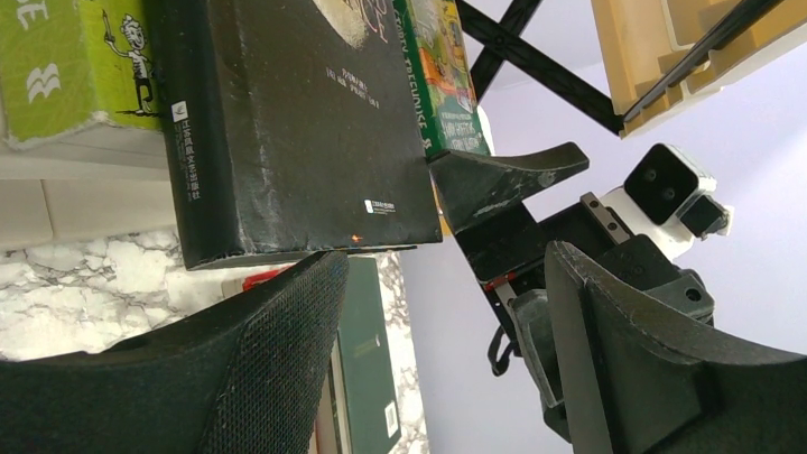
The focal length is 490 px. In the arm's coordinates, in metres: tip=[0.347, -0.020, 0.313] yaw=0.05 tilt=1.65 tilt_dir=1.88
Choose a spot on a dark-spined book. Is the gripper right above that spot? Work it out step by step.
Dark-spined book: pixel (300, 178)
Going straight down, the gripper lands at: (366, 270)
Error right in the picture: about -0.039 m
Error up in the picture: about -0.005 m, after correcting for the viewing angle (in raw pixels, the point is above the landing spot)
Picture right, in the arm's axes = (cos(yaw), sin(yaw)) = (cos(0.05), sin(0.05)) = (0.999, 0.050)
Picture up, in the arm's axes = (-sin(yaw), cos(yaw)) = (-0.050, 0.999)
Move = error right * picture right + error up * picture up = -0.039 * (0.999, 0.050) + (-0.005) * (-0.050, 0.999) = (-0.039, -0.007) m
Goal = tip + move = (0.347, -0.020) + (-0.039, -0.007) = (0.308, -0.027) m
Distance to move = sqrt((-0.039)^2 + (-0.007)^2) = 0.040 m
Lined up (within 0.02 m)? 0.040 >= 0.02, so no
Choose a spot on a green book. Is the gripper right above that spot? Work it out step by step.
Green book: pixel (442, 86)
Going straight down, the gripper lands at: (366, 270)
Error right in the picture: about 0.031 m
Error up in the picture: about 0.212 m
Picture right, in the arm's axes = (cos(yaw), sin(yaw)) = (cos(0.05), sin(0.05)) = (0.999, 0.050)
Picture up, in the arm's axes = (-sin(yaw), cos(yaw)) = (-0.050, 0.999)
Move = error right * picture right + error up * picture up = 0.031 * (0.999, 0.050) + 0.212 * (-0.050, 0.999) = (0.020, 0.213) m
Goal = tip + move = (0.347, -0.020) + (0.020, 0.213) = (0.367, 0.193) m
Distance to move = sqrt(0.020^2 + 0.213^2) = 0.214 m
Lined up (within 0.02 m)? 0.214 >= 0.02, so no
